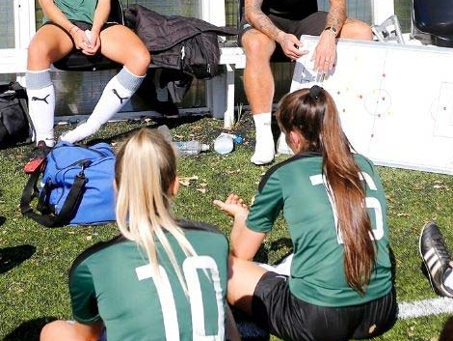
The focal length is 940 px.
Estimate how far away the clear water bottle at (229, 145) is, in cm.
601.8
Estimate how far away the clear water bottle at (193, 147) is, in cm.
602.0
